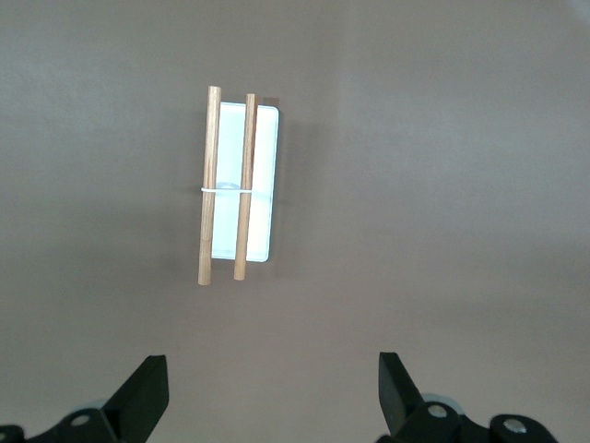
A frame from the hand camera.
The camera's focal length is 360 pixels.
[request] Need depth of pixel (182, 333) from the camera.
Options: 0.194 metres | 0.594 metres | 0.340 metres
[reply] 0.594 metres
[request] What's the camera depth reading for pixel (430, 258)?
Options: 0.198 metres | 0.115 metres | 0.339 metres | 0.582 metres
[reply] 0.582 metres
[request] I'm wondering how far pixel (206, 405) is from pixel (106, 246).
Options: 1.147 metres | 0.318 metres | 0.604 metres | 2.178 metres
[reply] 0.318 metres
